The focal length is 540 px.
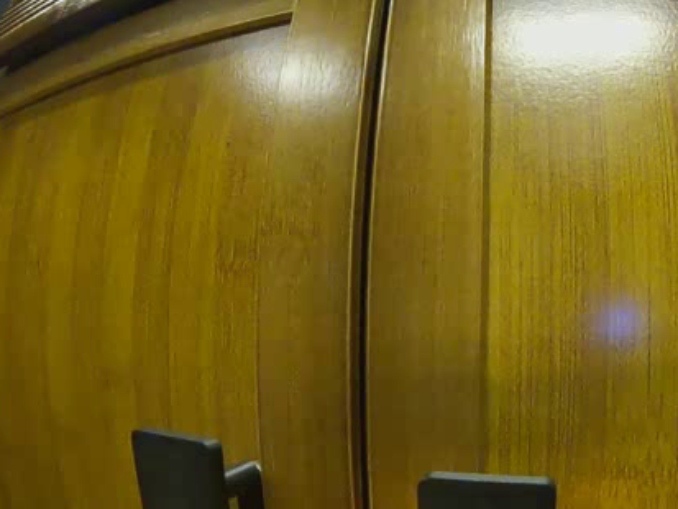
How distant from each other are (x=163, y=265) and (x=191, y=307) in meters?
0.02

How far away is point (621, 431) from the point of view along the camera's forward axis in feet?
0.39

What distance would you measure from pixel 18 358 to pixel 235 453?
0.14m

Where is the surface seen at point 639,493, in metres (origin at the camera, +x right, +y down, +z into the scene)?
(0.080, 0.074, 0.112)

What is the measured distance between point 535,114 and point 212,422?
15.3 centimetres

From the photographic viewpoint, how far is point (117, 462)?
18.7cm

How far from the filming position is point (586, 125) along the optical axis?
0.443ft

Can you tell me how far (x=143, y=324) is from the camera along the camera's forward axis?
186 millimetres

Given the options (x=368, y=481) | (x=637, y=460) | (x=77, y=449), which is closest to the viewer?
(x=637, y=460)

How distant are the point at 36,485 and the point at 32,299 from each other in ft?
0.34

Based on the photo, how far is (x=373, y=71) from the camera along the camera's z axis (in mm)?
163

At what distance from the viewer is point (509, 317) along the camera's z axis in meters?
0.14

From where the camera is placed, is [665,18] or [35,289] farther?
[35,289]

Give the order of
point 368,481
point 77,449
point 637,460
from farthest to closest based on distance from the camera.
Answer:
point 77,449
point 368,481
point 637,460

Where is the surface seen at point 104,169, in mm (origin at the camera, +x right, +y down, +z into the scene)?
(-104, -43, 210)

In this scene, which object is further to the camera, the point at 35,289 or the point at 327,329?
the point at 35,289

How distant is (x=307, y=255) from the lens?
157 mm

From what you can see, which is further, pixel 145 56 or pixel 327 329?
pixel 145 56

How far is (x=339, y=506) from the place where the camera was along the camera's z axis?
142mm

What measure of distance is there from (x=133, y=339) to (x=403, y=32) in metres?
0.16

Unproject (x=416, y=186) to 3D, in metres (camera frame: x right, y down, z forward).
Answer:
(0.022, -0.023, 0.151)

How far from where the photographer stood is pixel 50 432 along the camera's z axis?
208mm
